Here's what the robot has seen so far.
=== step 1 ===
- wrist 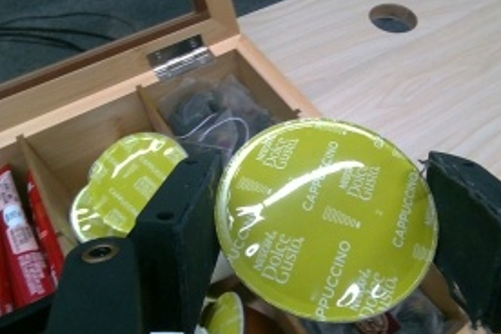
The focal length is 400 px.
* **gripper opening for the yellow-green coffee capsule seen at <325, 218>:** 1.8 inches
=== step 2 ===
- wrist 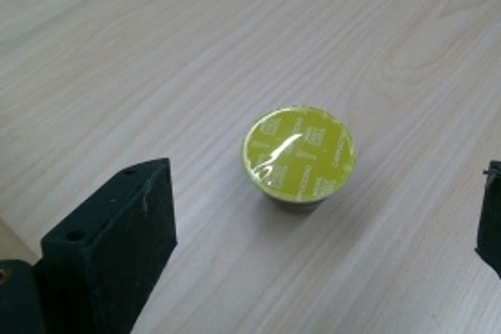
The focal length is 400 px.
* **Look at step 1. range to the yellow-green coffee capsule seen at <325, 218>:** 3.2 inches
